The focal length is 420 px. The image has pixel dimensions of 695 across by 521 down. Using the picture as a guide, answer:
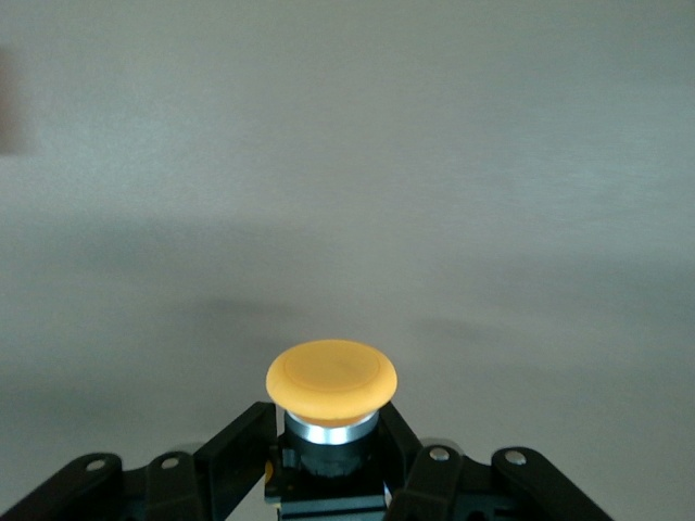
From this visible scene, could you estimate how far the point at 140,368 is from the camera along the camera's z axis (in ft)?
0.832

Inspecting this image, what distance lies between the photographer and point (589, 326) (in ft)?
0.778

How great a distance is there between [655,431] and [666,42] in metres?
0.215

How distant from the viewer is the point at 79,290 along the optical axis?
0.250 m

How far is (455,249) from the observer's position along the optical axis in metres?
0.236

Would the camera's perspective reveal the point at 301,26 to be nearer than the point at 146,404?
Yes

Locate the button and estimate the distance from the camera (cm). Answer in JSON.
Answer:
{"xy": [331, 395], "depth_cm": 11.9}

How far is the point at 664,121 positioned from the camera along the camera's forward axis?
222mm

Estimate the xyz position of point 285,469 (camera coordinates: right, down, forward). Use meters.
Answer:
(-0.020, 0.064, 0.128)

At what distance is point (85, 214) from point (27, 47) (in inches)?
3.80

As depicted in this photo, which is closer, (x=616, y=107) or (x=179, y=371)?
(x=616, y=107)

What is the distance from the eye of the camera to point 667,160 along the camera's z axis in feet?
0.735

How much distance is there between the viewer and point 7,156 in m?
0.243

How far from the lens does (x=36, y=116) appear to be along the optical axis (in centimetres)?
23.9

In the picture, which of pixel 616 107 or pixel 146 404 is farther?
pixel 146 404

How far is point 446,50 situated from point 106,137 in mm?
196

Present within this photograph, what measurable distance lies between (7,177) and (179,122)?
11.0cm

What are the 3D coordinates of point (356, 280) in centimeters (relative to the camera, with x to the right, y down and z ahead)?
(0.4, 1.0, 24.1)
